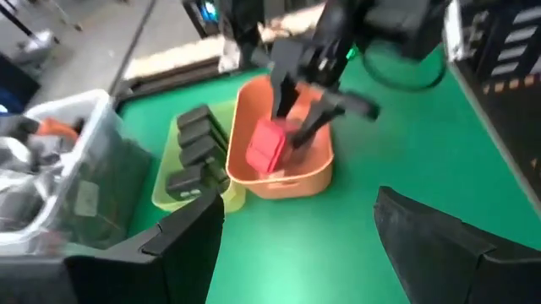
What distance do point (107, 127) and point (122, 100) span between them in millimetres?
287

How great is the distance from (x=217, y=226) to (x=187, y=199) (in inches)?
12.63

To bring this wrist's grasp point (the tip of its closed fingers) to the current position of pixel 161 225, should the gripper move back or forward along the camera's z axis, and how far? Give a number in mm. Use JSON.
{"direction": "back", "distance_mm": 37}

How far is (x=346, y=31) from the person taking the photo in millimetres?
311

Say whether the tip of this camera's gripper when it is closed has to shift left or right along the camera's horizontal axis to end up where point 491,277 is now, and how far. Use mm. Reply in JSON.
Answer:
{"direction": "right", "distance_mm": 34}

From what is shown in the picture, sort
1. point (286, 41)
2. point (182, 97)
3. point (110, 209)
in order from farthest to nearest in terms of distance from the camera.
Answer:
point (182, 97) → point (110, 209) → point (286, 41)

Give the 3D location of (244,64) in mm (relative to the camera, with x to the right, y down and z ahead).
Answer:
(-65, -207, 626)

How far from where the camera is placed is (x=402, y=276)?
8.6 centimetres

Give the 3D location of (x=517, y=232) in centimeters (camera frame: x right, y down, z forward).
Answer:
(27.6, 8.8, 30.6)

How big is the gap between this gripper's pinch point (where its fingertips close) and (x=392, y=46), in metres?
0.252

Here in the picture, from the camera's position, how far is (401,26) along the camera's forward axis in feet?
0.878

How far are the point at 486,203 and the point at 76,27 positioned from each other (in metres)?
5.004

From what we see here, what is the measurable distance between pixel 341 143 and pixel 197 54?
50.9 cm

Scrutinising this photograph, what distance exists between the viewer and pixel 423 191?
1.195 feet

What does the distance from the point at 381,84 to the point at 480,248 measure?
48.6 cm

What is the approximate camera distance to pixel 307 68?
0.289 m

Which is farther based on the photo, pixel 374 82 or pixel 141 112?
pixel 141 112

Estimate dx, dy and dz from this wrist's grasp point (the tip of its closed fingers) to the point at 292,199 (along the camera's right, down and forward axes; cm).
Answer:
(2.0, 4.9, 30.4)

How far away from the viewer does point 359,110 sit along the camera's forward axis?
0.976ft

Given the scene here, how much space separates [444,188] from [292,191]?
20.1 cm

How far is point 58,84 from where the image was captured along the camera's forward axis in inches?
114.15

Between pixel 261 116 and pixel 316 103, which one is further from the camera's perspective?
pixel 261 116

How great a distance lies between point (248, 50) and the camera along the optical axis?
1.942 ft

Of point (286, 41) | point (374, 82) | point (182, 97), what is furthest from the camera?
point (182, 97)

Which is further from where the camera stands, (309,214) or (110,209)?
(110,209)

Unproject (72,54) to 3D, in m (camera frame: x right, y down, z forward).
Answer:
(-2.434, -1.218, 3.281)

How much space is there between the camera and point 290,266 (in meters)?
0.359
